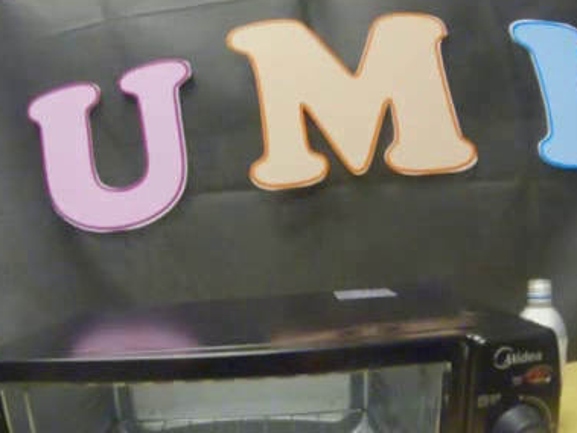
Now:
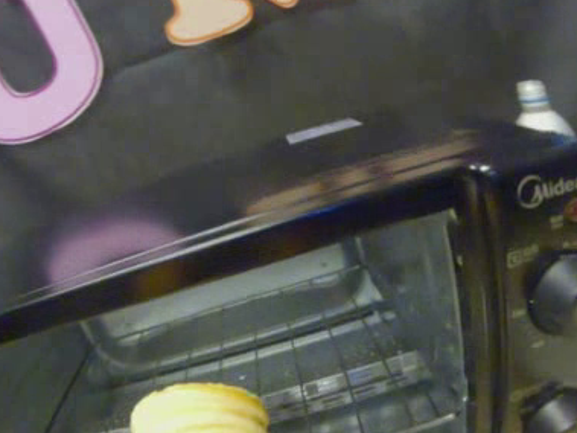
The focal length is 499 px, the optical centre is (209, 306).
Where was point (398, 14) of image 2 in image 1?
[448, 197]
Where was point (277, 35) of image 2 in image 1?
[341, 198]
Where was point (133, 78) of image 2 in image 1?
[207, 204]
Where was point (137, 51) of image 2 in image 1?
[220, 180]
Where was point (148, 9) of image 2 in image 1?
[241, 143]
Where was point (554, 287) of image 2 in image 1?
[507, 423]
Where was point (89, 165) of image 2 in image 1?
[144, 271]
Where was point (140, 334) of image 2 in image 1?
[163, 423]
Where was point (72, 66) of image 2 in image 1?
[159, 176]
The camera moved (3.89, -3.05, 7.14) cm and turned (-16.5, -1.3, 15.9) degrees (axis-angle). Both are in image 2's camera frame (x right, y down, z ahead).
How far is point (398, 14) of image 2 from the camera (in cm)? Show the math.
Match in image 1: (448, 197)
Lens distortion: too large to triangulate
Depth ≈ 49.3 cm
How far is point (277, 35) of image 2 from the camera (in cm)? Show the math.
Match in image 1: (341, 198)
Lens distortion: too large to triangulate
Depth ≈ 53.3 cm
